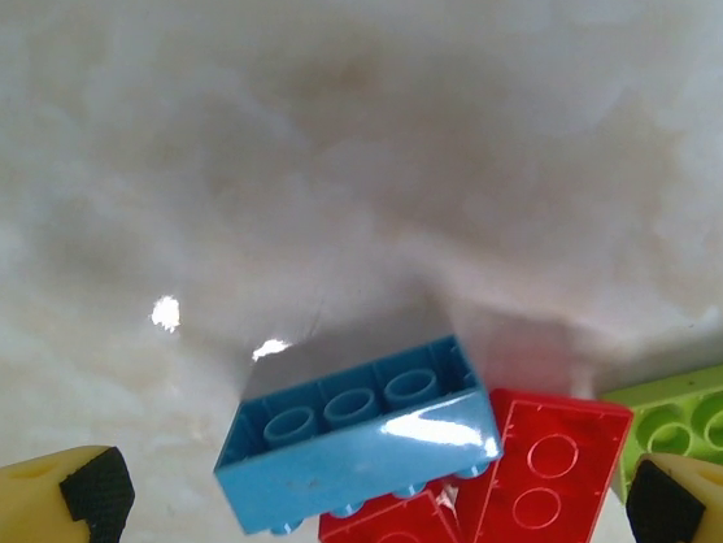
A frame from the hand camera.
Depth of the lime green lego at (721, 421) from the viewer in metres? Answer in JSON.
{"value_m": 0.139}
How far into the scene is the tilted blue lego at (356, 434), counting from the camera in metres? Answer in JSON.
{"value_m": 0.113}
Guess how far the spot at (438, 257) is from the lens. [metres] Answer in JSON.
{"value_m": 0.134}
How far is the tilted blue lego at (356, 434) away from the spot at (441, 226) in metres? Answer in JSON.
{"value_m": 0.056}
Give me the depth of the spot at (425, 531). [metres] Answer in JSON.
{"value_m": 0.129}
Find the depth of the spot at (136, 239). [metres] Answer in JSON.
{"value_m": 0.131}
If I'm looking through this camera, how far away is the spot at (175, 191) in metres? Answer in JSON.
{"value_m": 0.128}
